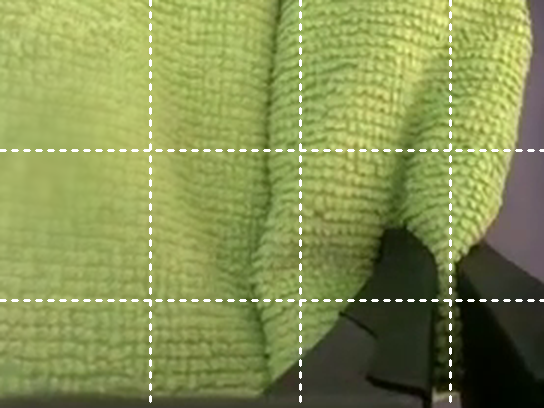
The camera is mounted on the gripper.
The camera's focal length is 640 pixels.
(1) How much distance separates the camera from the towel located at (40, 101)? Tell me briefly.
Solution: It's 10 centimetres away.
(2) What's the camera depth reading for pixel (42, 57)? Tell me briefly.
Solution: Around 10 centimetres.
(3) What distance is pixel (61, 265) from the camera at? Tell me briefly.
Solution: Depth: 10 centimetres.
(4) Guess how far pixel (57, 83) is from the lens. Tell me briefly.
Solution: Depth: 10 centimetres.
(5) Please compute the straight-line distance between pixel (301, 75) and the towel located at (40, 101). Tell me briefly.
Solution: Roughly 4 centimetres.
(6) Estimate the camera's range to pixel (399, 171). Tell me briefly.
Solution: Maybe 11 centimetres.
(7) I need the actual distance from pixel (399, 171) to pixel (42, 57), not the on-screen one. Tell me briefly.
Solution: ~6 centimetres
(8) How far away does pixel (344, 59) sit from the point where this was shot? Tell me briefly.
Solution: Looks like 11 centimetres.
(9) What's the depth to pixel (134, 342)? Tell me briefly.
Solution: I'd say 10 centimetres.
